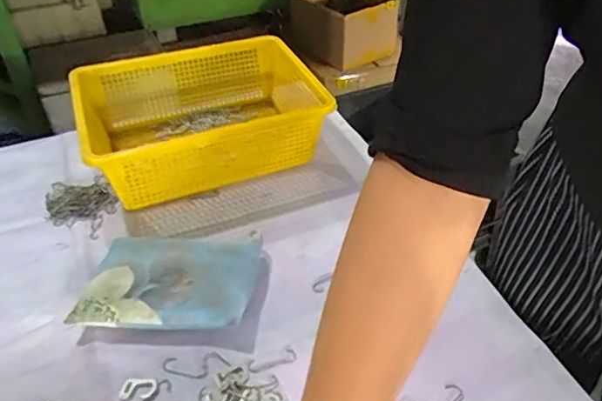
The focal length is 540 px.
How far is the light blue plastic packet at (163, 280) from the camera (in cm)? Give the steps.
Endpoints: (64, 321), (260, 235)
Actual size ≈ 22.4 cm
Size in the image = √((260 - 64)² + (321 - 235)²) = 214 px
Distance = focal length · actual size / size in the image = 540 · 22.4 / 214 = 56.5 cm
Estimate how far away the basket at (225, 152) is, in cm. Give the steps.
Endpoints: (78, 145), (333, 97)
Actual size ≈ 35.9 cm
Size in the image = √((333 - 78)² + (145 - 97)²) = 259 px
Distance = focal length · actual size / size in the image = 540 · 35.9 / 259 = 74.8 cm
